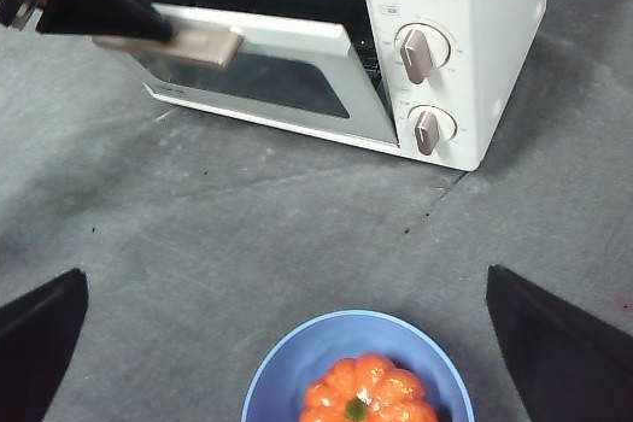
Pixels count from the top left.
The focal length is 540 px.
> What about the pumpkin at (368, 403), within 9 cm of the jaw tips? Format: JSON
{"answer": false}
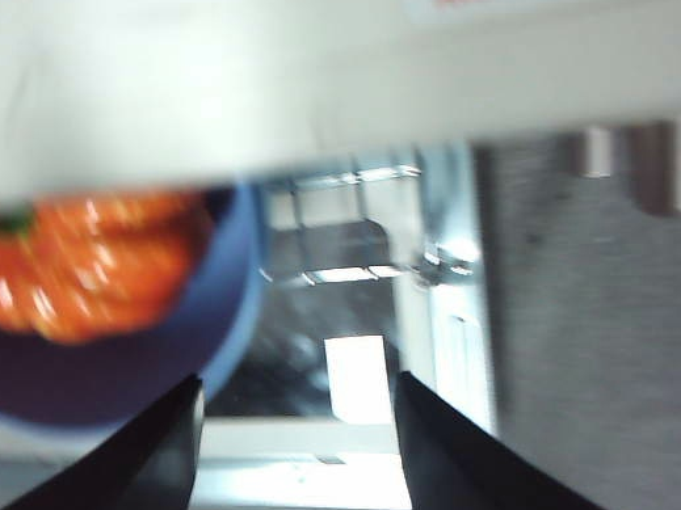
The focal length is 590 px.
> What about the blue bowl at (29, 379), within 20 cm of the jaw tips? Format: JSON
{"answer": true}
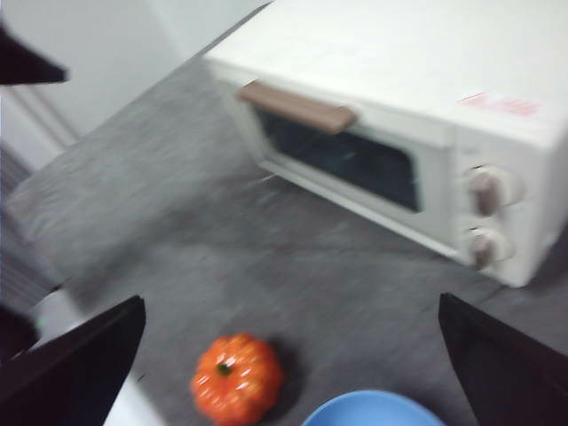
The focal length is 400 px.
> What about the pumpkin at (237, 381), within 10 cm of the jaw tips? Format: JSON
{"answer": false}
